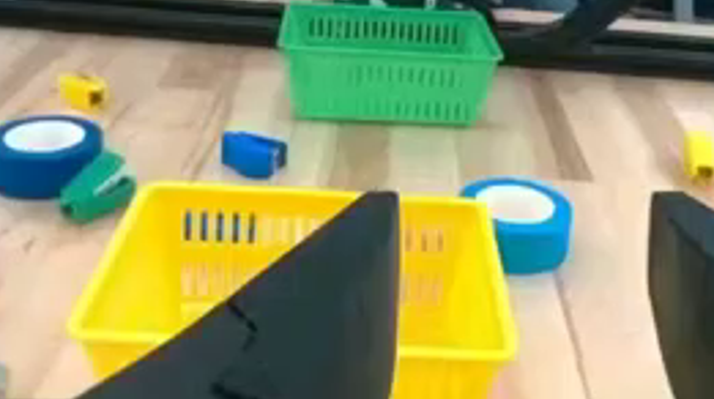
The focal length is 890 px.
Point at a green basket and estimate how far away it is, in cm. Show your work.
Pixel: (392, 64)
Edges: (287, 59), (492, 68)
Span in the image = √((492 - 287)² + (68 - 59)²) = 205 px
Physical span ≈ 14.0 cm
Distance from the camera = focal length × physical span / span in the image = 890 × 14.0 / 205 = 60.8 cm
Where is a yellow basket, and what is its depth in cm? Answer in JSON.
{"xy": [165, 274], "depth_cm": 38.1}
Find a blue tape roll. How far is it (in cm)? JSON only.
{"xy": [45, 148], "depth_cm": 50.1}
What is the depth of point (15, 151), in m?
0.477
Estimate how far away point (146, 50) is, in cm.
72.1
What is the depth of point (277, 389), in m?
0.060
